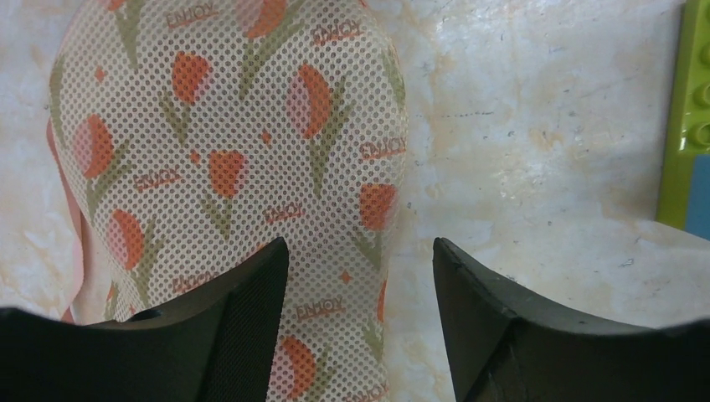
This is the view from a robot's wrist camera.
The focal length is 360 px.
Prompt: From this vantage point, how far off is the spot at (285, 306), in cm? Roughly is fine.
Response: 16 cm or so.

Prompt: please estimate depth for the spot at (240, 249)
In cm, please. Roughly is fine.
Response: Maybe 17 cm.

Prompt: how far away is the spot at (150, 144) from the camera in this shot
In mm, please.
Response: Depth: 166 mm.

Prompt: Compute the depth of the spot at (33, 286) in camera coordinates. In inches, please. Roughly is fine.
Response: Its depth is about 10 in.

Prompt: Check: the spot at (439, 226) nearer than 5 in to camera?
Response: Nope.

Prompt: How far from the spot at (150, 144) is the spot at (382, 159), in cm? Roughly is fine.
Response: 11 cm or so.

